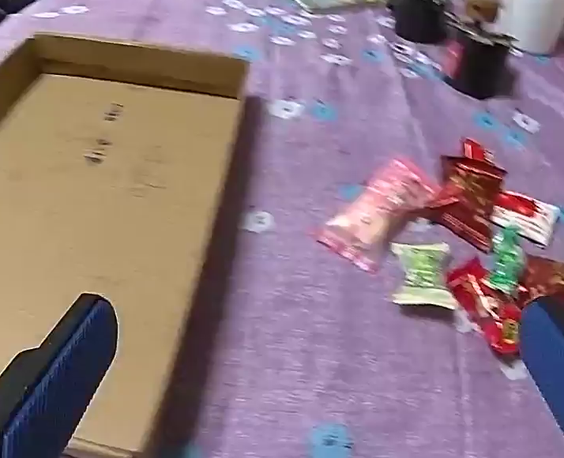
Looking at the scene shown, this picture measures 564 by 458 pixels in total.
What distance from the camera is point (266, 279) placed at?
279mm

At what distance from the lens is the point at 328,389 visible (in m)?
0.237

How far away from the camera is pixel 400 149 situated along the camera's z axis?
1.200 feet

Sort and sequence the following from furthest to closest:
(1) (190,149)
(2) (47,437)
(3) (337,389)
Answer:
(1) (190,149) → (3) (337,389) → (2) (47,437)

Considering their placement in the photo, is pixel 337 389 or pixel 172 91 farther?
pixel 172 91

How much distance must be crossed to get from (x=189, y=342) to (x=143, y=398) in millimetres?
40

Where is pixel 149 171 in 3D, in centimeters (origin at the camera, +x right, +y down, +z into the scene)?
(-9.0, -3.7, 32.1)

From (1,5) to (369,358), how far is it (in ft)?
4.318

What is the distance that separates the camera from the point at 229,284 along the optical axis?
27.4cm

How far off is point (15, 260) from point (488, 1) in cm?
43.2

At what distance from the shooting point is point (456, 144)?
0.376 m

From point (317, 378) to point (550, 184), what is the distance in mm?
258

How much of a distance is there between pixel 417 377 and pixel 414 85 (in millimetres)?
280

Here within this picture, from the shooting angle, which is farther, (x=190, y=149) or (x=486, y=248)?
(x=190, y=149)

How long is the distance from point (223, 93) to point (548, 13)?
397mm

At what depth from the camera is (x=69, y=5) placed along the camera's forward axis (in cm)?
46.5

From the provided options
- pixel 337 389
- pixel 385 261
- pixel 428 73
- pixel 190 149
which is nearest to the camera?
pixel 337 389

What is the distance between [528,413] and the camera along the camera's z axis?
0.754 feet

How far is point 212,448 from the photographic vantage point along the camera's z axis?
210 mm

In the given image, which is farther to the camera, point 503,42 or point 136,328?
point 503,42

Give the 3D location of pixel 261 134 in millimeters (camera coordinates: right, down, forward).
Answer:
(-16, -71, 362)

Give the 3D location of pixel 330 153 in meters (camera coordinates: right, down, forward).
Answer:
(0.036, -0.056, 0.356)

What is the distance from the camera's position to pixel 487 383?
0.242m
